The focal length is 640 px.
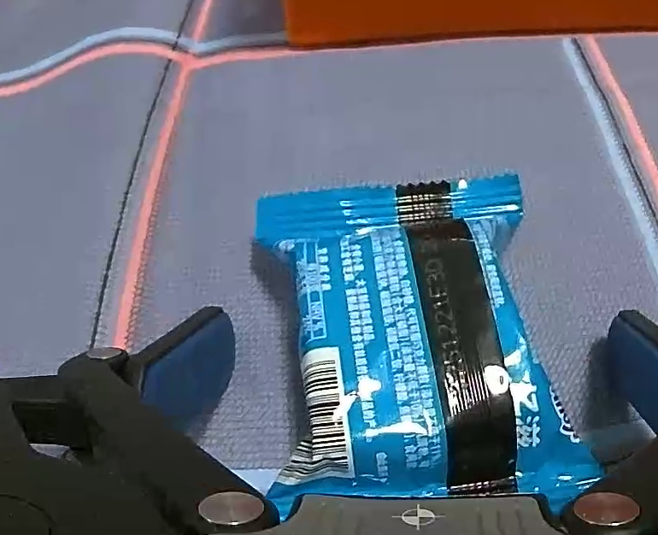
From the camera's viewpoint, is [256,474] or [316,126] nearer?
[256,474]

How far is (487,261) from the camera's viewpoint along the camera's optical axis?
0.140 m

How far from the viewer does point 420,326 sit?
133 millimetres

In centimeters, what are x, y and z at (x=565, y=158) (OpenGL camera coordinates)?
(7.5, 3.4, -19.2)

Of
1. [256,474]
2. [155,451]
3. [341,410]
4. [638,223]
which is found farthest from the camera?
[638,223]

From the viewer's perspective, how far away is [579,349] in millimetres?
153

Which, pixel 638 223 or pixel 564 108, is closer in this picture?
pixel 638 223

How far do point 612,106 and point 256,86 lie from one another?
5.08 inches

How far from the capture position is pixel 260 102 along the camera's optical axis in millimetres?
221

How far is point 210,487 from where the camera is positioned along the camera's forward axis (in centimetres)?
7.1

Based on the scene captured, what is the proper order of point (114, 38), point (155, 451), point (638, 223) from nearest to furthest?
point (155, 451) < point (638, 223) < point (114, 38)

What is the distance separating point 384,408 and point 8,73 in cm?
23.2

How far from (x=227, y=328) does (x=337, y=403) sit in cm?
3.6

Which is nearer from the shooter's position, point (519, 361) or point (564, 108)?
point (519, 361)

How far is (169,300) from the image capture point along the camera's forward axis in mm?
175

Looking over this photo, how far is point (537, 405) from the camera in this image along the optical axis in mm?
122

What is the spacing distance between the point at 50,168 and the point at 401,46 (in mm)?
139

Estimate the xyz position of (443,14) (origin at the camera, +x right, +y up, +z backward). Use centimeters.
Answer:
(4.2, 9.4, -22.3)

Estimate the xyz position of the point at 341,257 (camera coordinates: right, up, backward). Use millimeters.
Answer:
(3, 2, -146)

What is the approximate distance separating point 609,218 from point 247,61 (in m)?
0.145

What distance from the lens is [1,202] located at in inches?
8.12

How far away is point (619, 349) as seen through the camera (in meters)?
0.133

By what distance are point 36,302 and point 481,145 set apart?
0.486 ft
